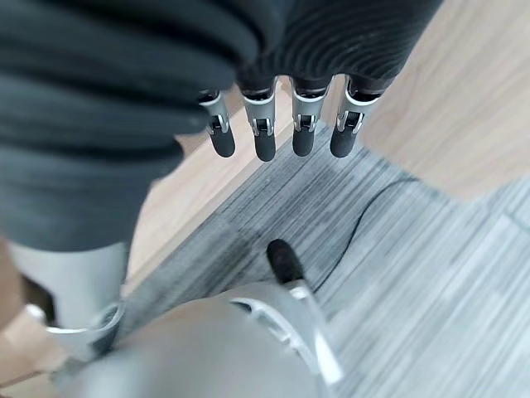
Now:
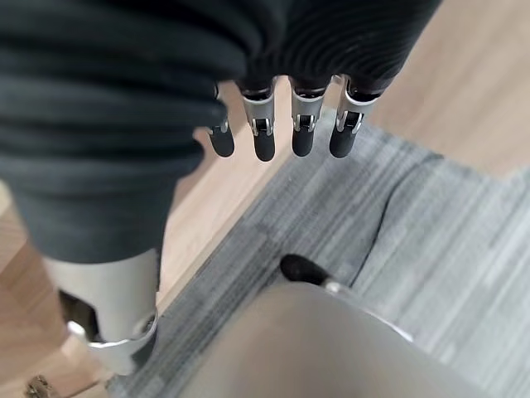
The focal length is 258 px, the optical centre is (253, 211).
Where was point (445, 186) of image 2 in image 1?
[413, 203]
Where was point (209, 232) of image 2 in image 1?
[180, 223]
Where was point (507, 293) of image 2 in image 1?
[463, 310]
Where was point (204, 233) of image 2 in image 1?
[174, 223]
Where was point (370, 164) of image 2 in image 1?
[347, 175]
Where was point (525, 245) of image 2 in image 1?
[483, 265]
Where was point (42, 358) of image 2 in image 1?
out of view
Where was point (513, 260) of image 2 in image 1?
[471, 279]
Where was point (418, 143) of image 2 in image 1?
[393, 160]
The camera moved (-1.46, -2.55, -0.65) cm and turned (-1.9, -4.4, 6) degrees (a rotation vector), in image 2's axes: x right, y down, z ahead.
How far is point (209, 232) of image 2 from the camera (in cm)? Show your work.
In image 1: (180, 223)
Lens distortion: small
Without the rotation = (180, 223) rotated by (1.9, 4.4, -6) degrees = (202, 221)
Disparity in y = 221 − 232 = -11 px
Pixels from centre = 221 − 211 = 10 px
Depth = (focal length × move down − pixels from centre × move ahead) / disparity = (258 × (-2.55) − 10 × (-0.65)) / (-11) = (-657.9 − (-6.5)) / (-11) = -651.4 / (-11) = 59.2 cm
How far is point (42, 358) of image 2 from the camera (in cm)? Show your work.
In image 1: out of view, so can't triangulate
Depth by eye ≈ 46.8 cm
